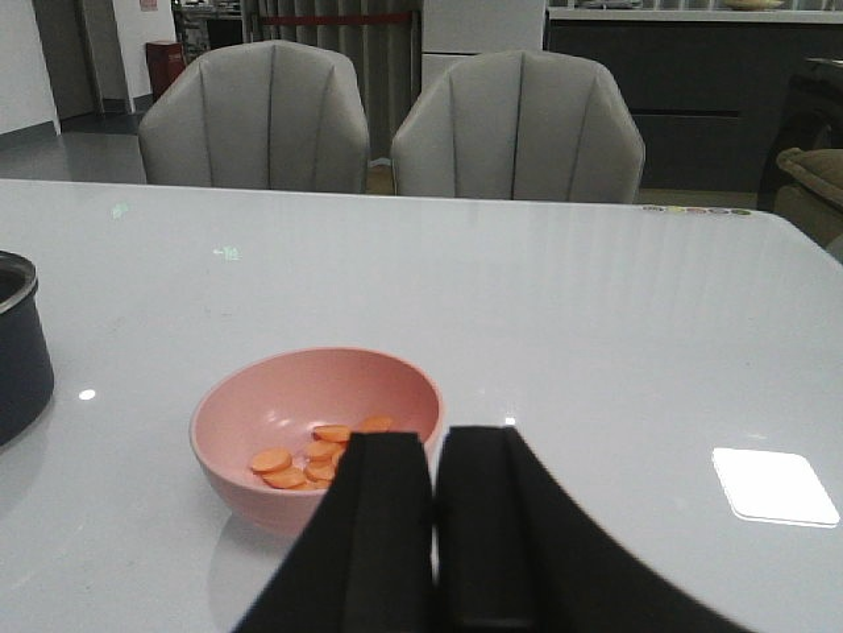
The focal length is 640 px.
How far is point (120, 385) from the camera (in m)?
0.481
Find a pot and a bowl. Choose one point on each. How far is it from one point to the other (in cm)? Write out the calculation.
Pot: pixel (24, 359), depth: about 41.7 cm
Bowl: pixel (270, 402), depth: about 40.9 cm
Difference in the image plane: about 16.1 cm
Depth difference = 41.7 - 40.9 = 0.8 cm
Total distance = sqrt(difference in the image plane^2 + depth difference^2) = sqrt(16.1^2 + 0.8^2) = 16.1 cm
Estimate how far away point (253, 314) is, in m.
0.588
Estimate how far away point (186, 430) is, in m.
0.432
